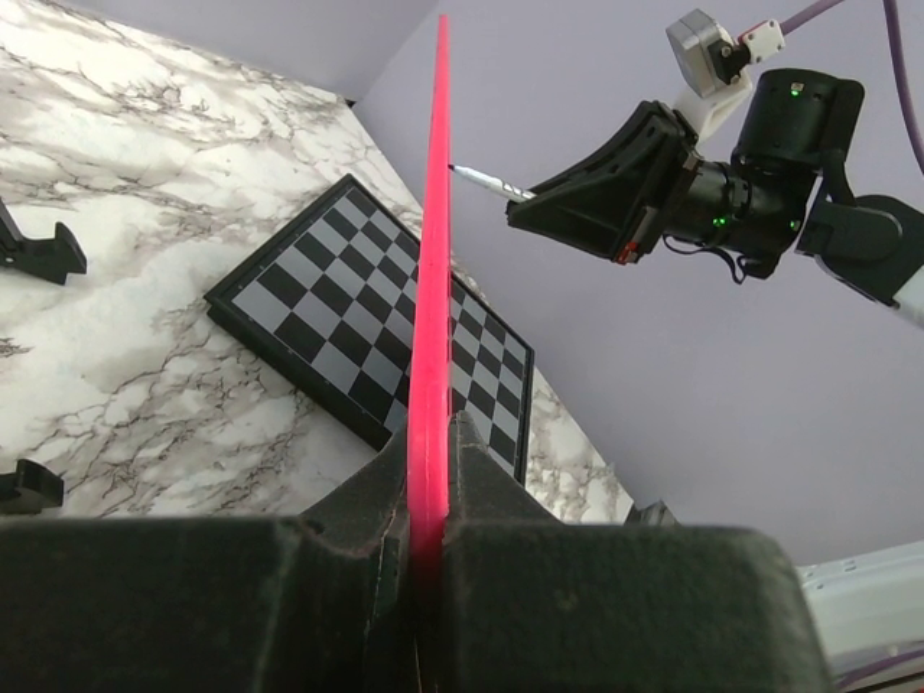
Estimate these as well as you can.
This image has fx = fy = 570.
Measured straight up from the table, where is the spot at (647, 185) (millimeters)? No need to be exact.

271mm.

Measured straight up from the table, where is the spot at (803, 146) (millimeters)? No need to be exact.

361mm.

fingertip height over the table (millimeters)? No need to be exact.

216mm.

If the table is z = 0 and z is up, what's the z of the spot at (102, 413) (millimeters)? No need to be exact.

0mm.

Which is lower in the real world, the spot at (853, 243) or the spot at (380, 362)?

The spot at (380, 362).

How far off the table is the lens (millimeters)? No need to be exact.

300mm.

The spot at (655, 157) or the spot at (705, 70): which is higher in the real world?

The spot at (705, 70).

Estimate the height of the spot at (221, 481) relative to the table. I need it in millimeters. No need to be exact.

0mm.

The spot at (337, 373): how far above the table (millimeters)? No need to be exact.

21mm.

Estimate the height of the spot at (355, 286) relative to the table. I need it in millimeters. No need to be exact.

21mm.

